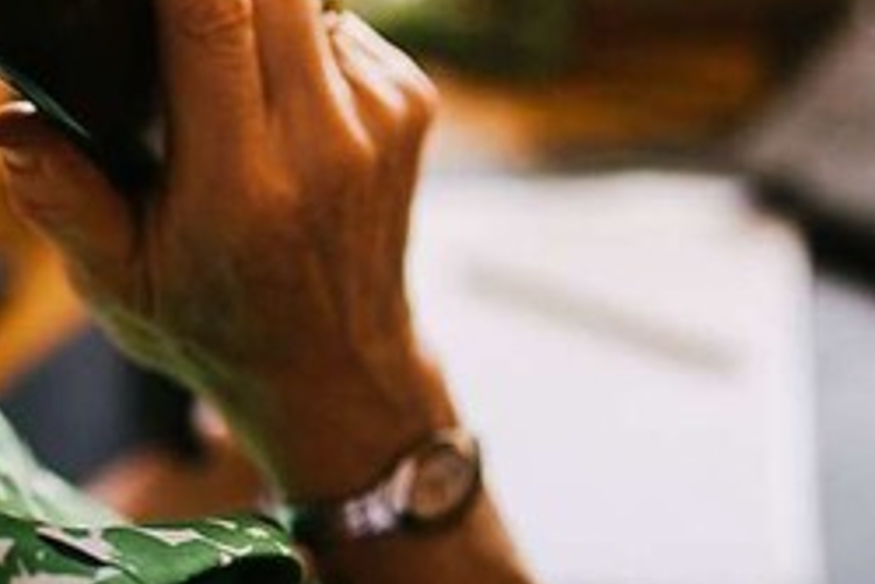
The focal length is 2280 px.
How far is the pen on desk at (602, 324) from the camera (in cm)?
120.1
